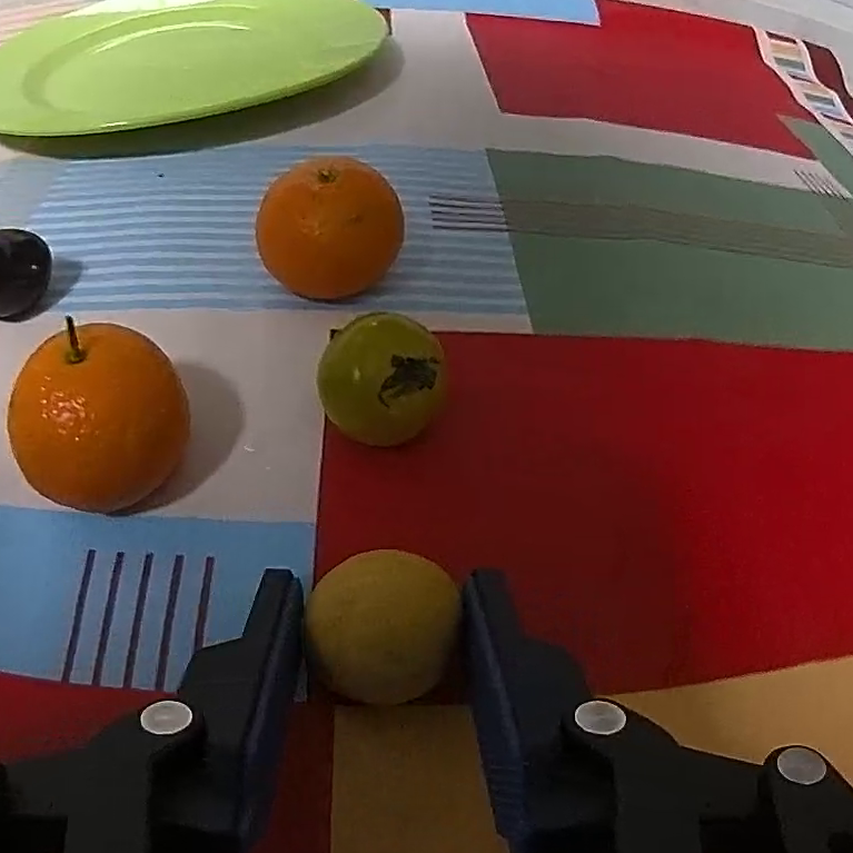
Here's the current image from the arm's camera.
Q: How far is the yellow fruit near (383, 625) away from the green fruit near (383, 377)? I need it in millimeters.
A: 56 mm.
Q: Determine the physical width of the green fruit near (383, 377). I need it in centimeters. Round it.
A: 3 cm.
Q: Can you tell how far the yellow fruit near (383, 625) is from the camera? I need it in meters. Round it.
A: 0.11 m.
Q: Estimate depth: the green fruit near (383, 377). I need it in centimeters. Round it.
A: 14 cm.
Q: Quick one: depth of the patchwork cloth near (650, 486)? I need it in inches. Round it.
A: 6 in.
